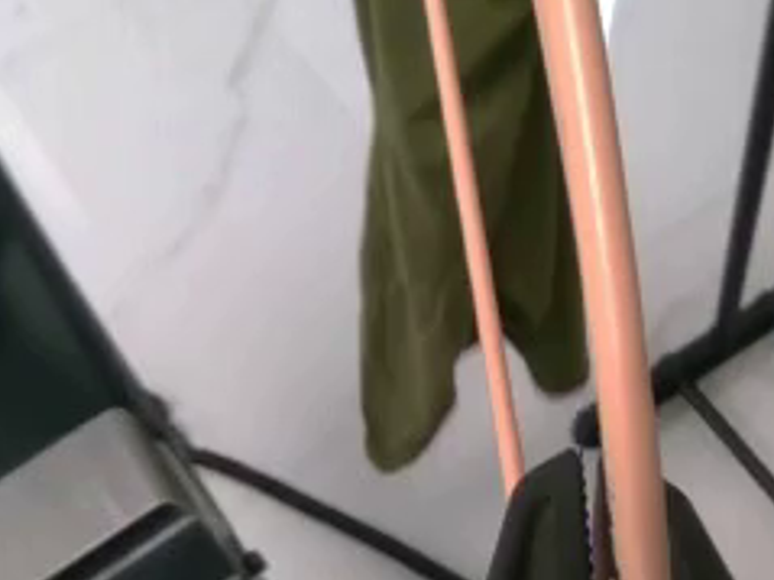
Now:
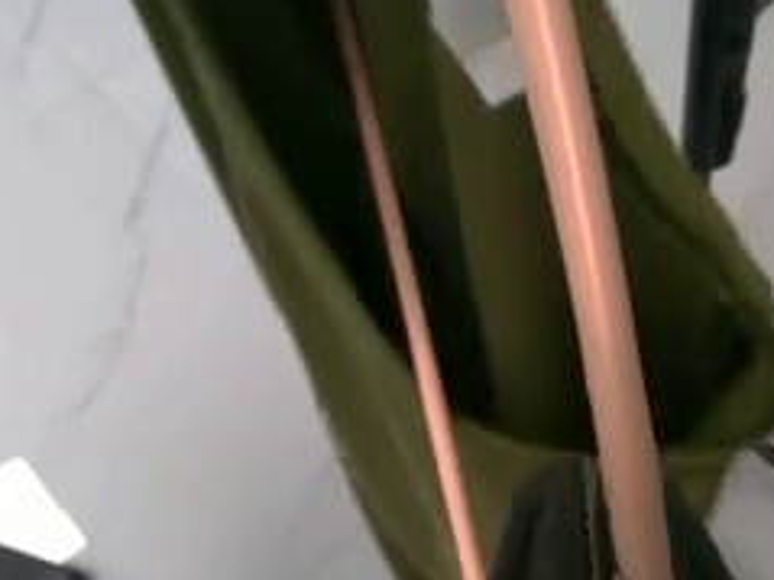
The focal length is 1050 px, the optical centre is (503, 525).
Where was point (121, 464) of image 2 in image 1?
[204, 307]
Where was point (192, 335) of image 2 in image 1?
[282, 194]
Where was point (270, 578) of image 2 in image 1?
[332, 425]
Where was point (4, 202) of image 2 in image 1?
[116, 53]
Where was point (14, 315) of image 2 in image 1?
[117, 160]
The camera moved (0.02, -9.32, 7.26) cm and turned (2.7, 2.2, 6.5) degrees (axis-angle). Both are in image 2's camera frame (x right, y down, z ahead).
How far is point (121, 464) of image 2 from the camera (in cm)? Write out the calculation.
Same point in image 1: (204, 307)
Lens distortion: small
Without the rotation = (204, 307) rotated by (-2.7, -2.2, -6.5) degrees = (142, 393)
Disparity in y = 393 - 464 = -71 px
Pixels from centre = 393 - 525 = -132 px
Depth = (focal length * move down - pixels from centre * move ahead) / disparity = (1050 * (-9.32) - (-132) * 7.26) / (-71) = (-9786 - (-958.32)) / (-71) = -8827.68 / (-71) = 124.3 cm
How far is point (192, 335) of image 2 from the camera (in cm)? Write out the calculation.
Same point in image 1: (282, 194)
Lens distortion: small
Without the rotation = (282, 194) rotated by (-2.7, -2.2, -6.5) degrees = (210, 274)
Disparity in y = 274 - 335 = -61 px
Pixels from centre = 274 - 525 = -251 px
Depth = (focal length * move down - pixels from centre * move ahead) / disparity = (1050 * (-9.32) - (-251) * 7.26) / (-61) = (-9786 - (-1822.26)) / (-61) = -7963.74 / (-61) = 130.6 cm
